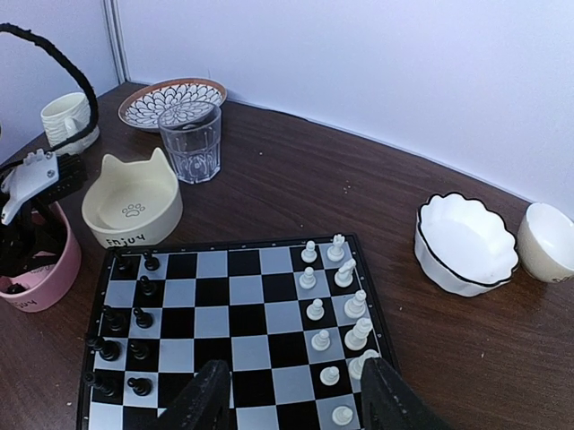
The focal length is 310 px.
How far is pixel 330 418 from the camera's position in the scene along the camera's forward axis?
0.655 ft

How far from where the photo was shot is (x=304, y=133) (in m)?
0.51

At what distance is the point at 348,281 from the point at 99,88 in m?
0.79

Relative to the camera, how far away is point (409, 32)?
0.39m

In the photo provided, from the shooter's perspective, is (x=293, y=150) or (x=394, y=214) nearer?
(x=394, y=214)

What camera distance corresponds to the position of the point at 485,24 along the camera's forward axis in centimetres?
32.6

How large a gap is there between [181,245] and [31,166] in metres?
0.18

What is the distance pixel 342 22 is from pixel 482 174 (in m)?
0.36

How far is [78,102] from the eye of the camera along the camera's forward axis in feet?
1.41

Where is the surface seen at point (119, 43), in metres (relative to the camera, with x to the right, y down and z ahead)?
(-0.456, -0.449, 0.633)

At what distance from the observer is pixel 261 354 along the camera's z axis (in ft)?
0.78

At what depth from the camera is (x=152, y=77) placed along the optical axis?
0.67 metres

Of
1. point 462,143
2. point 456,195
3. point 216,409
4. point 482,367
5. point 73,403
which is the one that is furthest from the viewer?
point 462,143

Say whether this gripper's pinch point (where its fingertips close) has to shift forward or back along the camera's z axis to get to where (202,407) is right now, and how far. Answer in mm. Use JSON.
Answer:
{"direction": "back", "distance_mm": 26}

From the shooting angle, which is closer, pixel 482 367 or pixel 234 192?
pixel 482 367

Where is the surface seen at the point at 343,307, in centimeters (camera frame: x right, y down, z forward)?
(4.8, 8.8, 27.1)

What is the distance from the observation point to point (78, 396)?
186 mm

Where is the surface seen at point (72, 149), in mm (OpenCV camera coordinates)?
(-382, -111, 428)

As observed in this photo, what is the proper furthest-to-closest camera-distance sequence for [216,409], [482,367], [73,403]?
[482,367], [73,403], [216,409]

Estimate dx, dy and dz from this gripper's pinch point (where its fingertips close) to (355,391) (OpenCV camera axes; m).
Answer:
(0.051, 0.092, 0.124)

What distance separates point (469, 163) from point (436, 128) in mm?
89

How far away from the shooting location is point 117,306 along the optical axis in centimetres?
25.1

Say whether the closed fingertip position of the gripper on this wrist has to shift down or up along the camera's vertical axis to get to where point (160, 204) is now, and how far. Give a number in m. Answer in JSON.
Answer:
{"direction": "up", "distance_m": 0.064}

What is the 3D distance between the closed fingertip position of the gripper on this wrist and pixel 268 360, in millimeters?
158

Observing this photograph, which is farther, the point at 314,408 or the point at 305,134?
the point at 305,134

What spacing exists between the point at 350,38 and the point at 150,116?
0.39m

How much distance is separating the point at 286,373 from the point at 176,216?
0.713 feet
